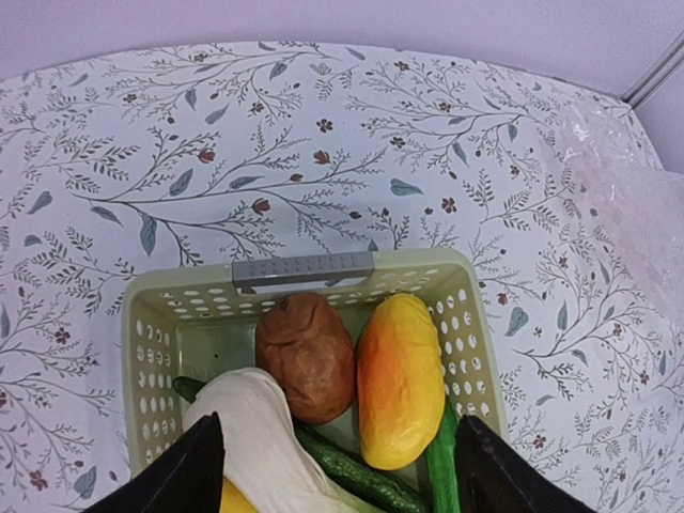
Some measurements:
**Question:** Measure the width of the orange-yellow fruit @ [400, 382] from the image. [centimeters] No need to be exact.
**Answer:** I'd say 5 cm.

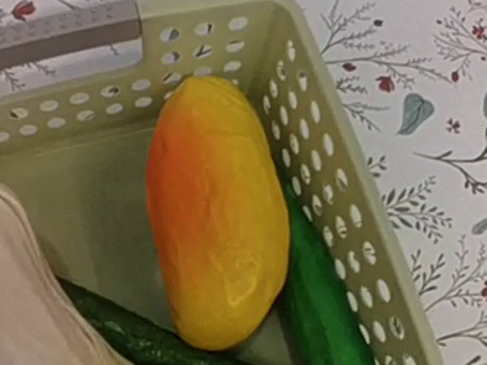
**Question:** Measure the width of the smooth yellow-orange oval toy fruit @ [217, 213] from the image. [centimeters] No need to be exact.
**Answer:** I'd say 5 cm.

